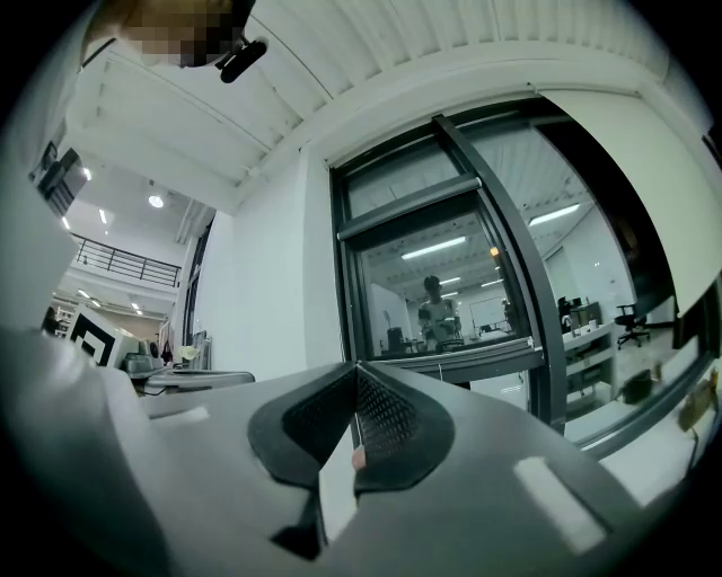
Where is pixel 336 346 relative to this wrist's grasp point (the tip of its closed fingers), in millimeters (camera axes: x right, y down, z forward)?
(-95, 242, 641)

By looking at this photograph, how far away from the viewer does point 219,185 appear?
4.219 ft

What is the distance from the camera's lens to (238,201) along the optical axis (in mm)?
1445

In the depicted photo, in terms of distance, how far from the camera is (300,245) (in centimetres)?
73.9

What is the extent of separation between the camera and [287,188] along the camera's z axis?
1003 mm

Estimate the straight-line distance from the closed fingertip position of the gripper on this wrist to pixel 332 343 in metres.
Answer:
0.67

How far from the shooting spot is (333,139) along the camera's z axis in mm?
964

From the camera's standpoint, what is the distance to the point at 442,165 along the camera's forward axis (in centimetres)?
89.3

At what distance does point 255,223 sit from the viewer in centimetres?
112.9

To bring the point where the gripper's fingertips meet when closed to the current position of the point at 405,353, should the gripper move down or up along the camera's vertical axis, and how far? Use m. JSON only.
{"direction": "down", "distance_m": 0.272}

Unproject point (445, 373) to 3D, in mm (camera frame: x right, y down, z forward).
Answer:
(329, 351, 566)

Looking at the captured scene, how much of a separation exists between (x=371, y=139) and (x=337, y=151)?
0.846 feet

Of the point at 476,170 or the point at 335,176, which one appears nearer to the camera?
the point at 476,170

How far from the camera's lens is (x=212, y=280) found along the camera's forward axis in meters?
1.46

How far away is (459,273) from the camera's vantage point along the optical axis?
0.68 m

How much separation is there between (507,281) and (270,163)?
1.73 metres

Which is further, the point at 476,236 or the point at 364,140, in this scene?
the point at 364,140

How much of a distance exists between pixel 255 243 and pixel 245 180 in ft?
3.08

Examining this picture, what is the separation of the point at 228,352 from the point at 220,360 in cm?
20.6

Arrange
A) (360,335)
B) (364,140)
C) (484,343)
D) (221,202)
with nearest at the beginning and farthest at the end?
(484,343) < (360,335) < (364,140) < (221,202)

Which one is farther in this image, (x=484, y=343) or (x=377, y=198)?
(x=377, y=198)

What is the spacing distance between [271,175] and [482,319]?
1.76 meters

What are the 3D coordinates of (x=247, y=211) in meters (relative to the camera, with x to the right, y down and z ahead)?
(-1.006, -0.642, 1.315)

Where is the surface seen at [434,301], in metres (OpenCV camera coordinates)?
(0.337, 0.086, 0.717)

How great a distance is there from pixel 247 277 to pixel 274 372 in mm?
634

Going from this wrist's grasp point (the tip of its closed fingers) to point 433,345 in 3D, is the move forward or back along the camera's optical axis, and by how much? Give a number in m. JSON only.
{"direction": "forward", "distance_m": 0.570}

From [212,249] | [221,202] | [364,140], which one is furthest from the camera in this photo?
[212,249]
